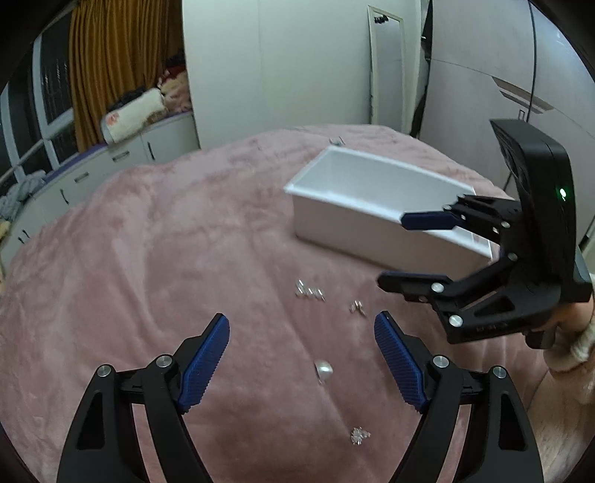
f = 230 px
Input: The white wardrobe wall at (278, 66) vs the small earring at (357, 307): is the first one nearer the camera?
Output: Nope
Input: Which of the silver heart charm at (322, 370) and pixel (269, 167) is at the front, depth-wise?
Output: The silver heart charm at (322, 370)
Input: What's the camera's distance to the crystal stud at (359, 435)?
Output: 171 mm
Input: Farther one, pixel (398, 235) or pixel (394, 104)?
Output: Pixel (394, 104)
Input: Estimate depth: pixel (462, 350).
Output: 230 mm
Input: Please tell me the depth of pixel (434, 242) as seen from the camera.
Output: 249 mm
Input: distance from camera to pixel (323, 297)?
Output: 286 mm
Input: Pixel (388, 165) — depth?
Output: 367 mm
